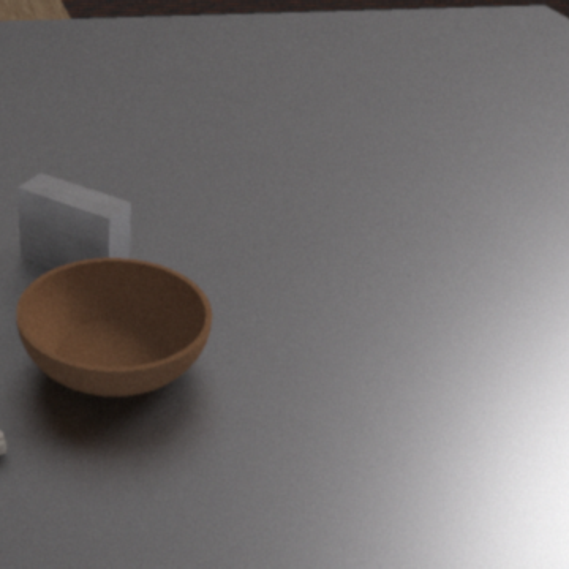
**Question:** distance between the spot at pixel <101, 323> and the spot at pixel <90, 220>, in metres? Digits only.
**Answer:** 0.07

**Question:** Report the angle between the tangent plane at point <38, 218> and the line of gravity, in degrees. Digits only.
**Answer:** 0

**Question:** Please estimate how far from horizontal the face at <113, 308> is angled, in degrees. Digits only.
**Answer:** 42

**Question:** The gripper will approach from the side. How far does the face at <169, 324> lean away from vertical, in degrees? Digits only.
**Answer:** 47

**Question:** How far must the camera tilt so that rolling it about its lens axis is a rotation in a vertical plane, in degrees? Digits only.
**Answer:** 33

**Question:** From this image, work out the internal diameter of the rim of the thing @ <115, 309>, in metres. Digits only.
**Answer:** 0.11

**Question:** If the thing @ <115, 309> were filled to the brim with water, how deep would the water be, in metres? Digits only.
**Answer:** 0.03

